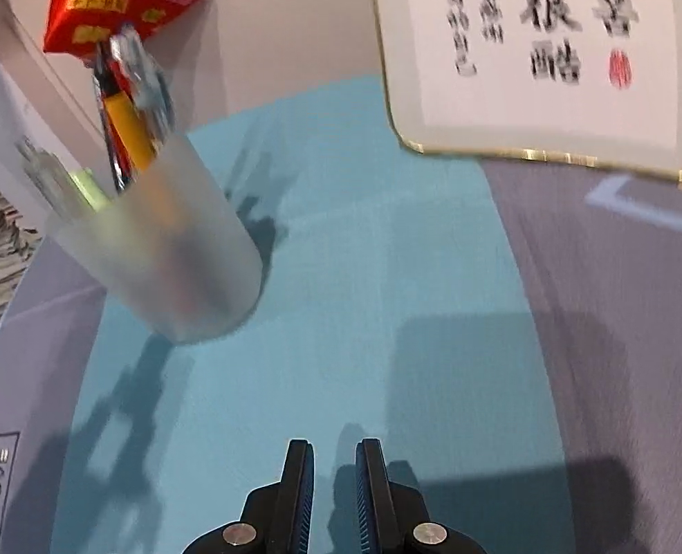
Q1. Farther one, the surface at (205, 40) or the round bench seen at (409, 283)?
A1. the surface at (205, 40)

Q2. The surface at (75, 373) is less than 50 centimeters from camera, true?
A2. yep

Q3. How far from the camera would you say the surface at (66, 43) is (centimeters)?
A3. roughly 34.1 centimeters

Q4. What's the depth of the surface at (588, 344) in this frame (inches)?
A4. roughly 5.8 inches

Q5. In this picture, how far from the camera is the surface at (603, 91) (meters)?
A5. roughly 0.181 meters

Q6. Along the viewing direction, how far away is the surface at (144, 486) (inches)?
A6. roughly 6.5 inches

